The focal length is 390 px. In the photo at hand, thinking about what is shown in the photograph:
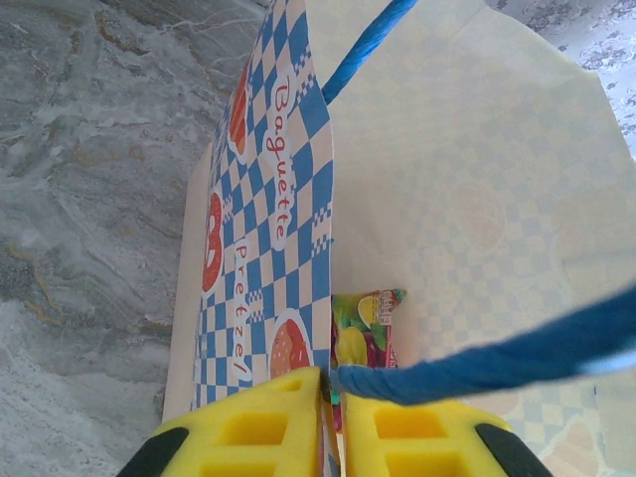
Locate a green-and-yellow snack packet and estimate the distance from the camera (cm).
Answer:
(363, 322), 31.4 cm

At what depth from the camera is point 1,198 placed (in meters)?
0.292

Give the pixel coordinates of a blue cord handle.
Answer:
[497, 359]

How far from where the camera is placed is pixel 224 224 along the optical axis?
190 mm

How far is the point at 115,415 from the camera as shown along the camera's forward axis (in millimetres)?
293

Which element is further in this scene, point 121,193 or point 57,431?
point 121,193

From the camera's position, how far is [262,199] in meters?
0.144

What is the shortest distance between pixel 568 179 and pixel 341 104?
5.41 inches

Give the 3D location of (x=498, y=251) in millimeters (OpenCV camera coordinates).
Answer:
(120, 9, 266)

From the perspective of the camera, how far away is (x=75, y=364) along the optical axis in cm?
28.9

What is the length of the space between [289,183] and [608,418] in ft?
0.727

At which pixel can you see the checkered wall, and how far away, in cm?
[269, 199], 13.8 cm

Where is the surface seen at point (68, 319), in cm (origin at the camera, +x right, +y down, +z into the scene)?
(-19.4, 6.1, 29.4)

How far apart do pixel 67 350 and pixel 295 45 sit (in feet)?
0.942

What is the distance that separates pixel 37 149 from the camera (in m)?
0.312

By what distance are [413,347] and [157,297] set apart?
0.724 ft

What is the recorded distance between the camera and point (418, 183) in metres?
0.313

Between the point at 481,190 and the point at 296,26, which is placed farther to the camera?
the point at 481,190

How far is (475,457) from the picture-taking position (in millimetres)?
54

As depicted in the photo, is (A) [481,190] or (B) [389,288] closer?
(A) [481,190]
